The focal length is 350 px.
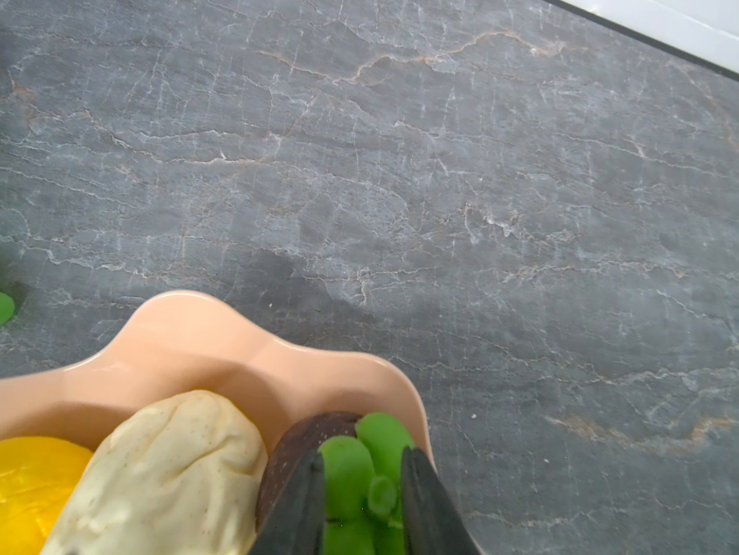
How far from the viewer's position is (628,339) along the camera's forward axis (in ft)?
0.763

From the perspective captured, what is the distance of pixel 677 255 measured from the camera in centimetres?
25.5

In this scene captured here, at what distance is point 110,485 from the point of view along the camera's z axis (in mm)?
98

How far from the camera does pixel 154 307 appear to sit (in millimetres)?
142

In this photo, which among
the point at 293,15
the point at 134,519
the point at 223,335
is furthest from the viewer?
the point at 293,15

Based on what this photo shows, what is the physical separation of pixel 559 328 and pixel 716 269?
0.437ft

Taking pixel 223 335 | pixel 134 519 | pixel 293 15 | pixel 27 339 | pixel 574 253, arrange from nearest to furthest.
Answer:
pixel 134 519 → pixel 223 335 → pixel 27 339 → pixel 574 253 → pixel 293 15

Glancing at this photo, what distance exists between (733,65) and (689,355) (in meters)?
0.290

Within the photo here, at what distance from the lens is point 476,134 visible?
0.872 feet

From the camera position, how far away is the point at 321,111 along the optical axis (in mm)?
256

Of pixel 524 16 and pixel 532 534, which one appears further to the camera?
pixel 524 16

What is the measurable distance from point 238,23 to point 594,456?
38.1cm

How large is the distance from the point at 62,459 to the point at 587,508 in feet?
0.846

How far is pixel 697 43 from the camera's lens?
332mm

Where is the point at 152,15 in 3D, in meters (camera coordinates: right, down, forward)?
(-0.173, -0.195, 0.265)

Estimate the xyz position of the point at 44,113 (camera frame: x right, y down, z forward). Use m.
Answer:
(-0.227, -0.107, 0.232)

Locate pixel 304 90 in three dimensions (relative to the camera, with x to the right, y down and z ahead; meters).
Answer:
(-0.050, -0.134, 0.260)

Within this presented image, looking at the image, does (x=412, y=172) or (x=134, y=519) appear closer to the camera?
(x=134, y=519)

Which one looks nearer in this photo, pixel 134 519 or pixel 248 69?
pixel 134 519

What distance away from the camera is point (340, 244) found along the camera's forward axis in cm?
22.9

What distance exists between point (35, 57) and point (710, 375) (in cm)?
51.3

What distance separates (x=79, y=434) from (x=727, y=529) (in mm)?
347

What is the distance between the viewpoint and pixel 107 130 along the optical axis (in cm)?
23.3
